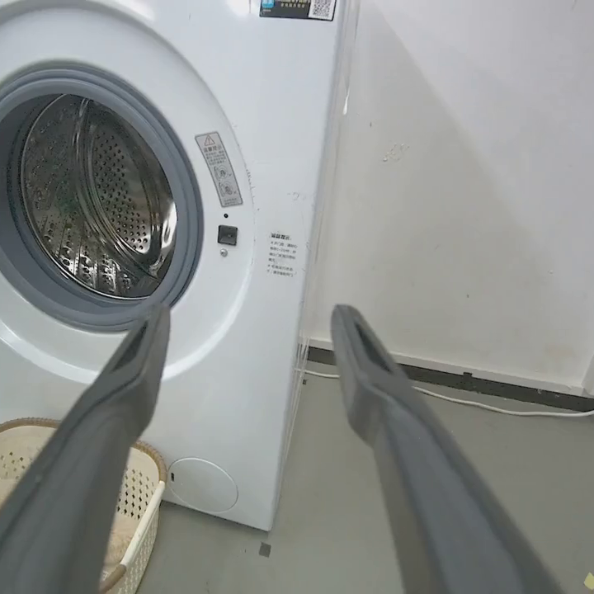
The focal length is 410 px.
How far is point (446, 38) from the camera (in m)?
0.755
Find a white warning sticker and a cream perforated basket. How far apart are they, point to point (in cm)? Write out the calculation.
White warning sticker: at (214, 151), depth ≈ 43.8 cm
Cream perforated basket: at (8, 446), depth ≈ 62.3 cm
Offset in the image plane ≈ 51.4 cm
Depth offset = 62.3 - 43.8 = 18.5 cm
Distance = √(offset in the image plane² + depth offset²) = √(51.4² + 18.5²) = 54.6 cm
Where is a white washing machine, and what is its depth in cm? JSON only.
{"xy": [162, 149], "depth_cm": 44.8}
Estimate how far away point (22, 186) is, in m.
0.615
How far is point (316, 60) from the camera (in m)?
0.364
